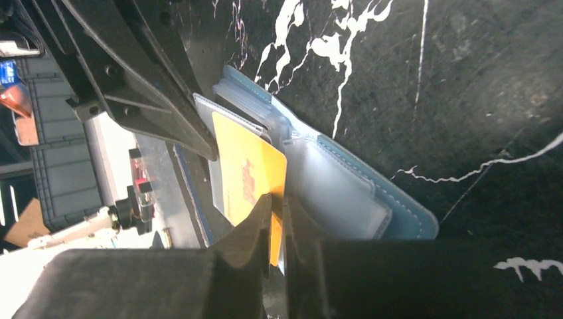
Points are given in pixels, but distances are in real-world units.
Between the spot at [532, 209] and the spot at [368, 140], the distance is 5.1 cm.
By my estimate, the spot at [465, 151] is 7.7 cm from the camera.
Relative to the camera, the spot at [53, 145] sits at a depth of 210.0 cm.
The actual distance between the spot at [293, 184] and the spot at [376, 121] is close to 5.5 cm.
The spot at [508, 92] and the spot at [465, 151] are 1.8 cm apart.
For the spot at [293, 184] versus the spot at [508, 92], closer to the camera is the spot at [508, 92].
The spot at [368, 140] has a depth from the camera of 10.5 cm.
